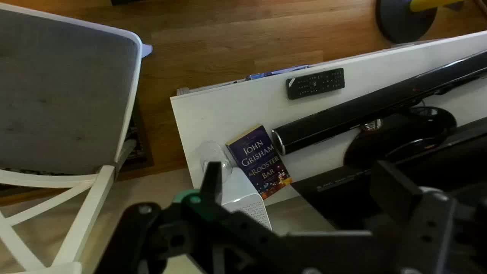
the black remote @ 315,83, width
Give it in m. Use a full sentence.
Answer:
In reality, the black remote @ 315,83 is 0.06 meters wide.
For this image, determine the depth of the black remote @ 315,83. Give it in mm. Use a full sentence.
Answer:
In this image, the depth of the black remote @ 315,83 is roughly 732 millimeters.
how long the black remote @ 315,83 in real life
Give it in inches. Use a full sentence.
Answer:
The length of the black remote @ 315,83 is about 6 inches.
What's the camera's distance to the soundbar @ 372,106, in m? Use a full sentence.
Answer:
The distance from the camera to the soundbar @ 372,106 is 0.74 meters.
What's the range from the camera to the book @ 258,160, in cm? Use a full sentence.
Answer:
The depth of the book @ 258,160 is 74 centimeters.
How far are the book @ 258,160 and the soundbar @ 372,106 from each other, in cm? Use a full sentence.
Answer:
As the crow flies, the book @ 258,160 to the soundbar @ 372,106 is 33 centimeters.
